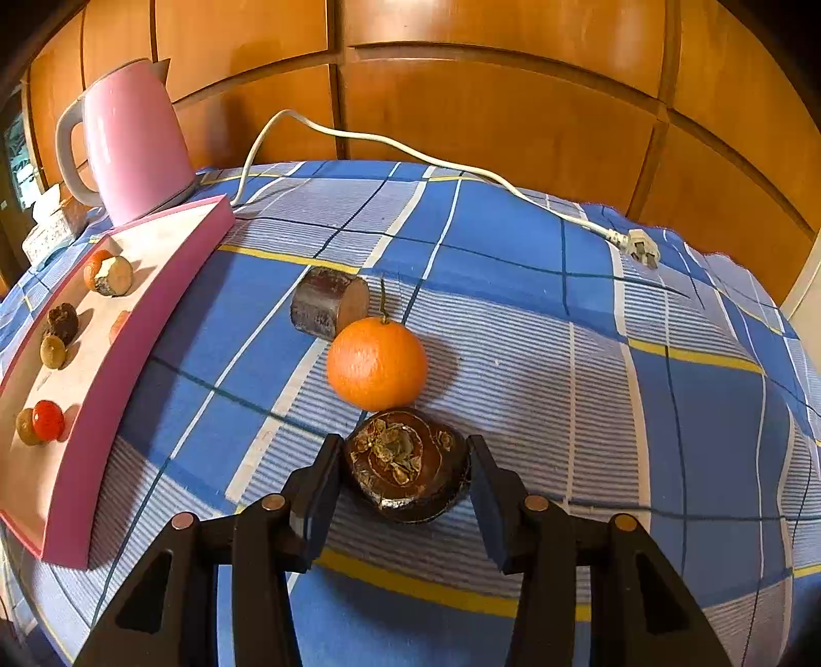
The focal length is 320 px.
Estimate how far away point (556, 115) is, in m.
0.238
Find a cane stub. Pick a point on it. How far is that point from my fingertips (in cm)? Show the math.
Where the fingertips would meet: at (406, 444), depth ~ 12.9 cm
Cane stub: at (328, 302), depth ~ 13.6 cm
Ahead = object depth - fingertip depth = 13.6 - 12.9 = 0.7 cm
Right of the fingertips ~ -3.5 cm
Down from the fingertips ~ -6.1 cm
Total distance = sqrt(ahead**2 + right**2 + down**2) = sqrt(0.7**2 + (-3.5)**2 + (-6.1)**2) = 7.1 cm
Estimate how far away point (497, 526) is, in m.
0.070
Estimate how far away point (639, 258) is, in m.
0.216
